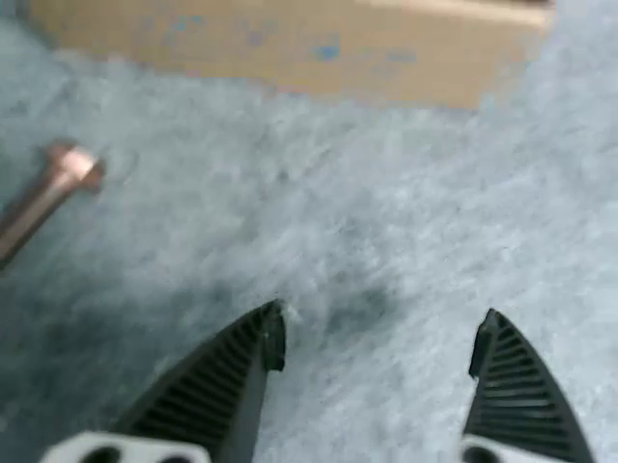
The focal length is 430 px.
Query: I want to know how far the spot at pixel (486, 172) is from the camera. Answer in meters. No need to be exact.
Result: 0.16 m
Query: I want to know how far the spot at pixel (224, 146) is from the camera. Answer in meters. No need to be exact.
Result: 0.15 m
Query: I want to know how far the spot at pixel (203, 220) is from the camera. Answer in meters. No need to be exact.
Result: 0.15 m
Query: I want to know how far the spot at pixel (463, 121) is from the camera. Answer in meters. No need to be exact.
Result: 0.17 m
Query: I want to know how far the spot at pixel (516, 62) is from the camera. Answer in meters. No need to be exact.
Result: 0.14 m
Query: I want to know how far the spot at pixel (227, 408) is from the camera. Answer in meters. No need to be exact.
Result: 0.09 m
